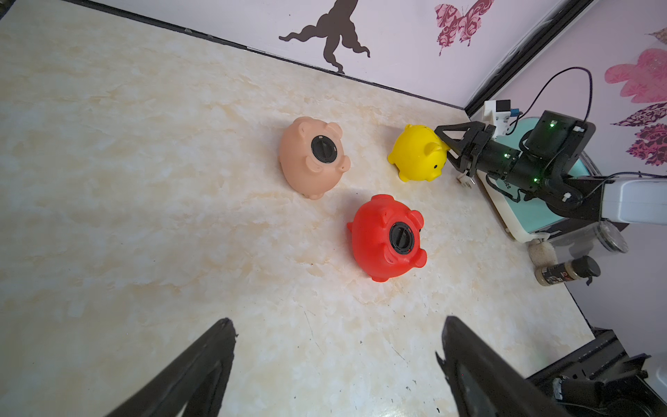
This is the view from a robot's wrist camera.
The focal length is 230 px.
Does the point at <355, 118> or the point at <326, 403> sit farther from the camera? point at <355, 118>
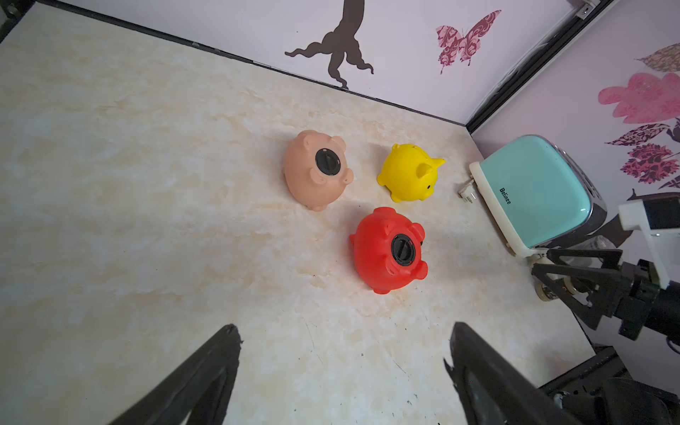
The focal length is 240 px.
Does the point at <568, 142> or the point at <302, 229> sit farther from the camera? point at <568, 142>
